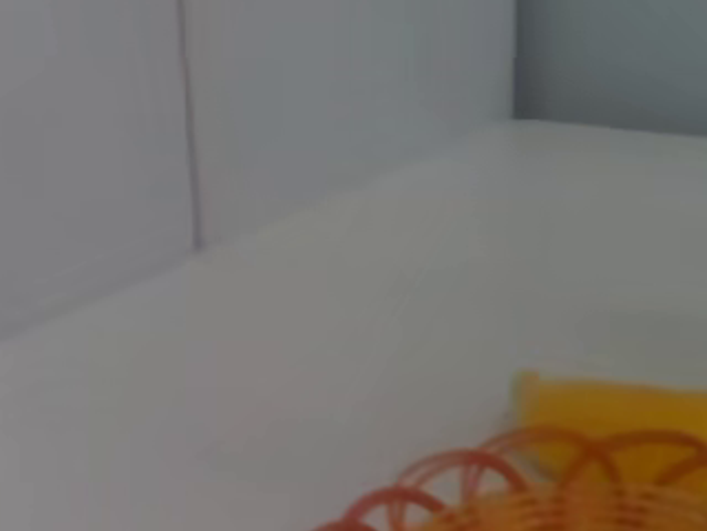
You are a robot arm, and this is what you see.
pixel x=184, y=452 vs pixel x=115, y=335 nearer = Pixel x=184, y=452
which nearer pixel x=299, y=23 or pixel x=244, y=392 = Pixel x=244, y=392
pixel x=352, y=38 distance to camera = 34.2 in
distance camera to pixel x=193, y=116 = 29.3 in
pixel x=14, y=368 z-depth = 24.1 in
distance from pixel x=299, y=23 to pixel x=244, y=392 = 12.2 in
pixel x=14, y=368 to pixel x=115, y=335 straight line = 2.2 in
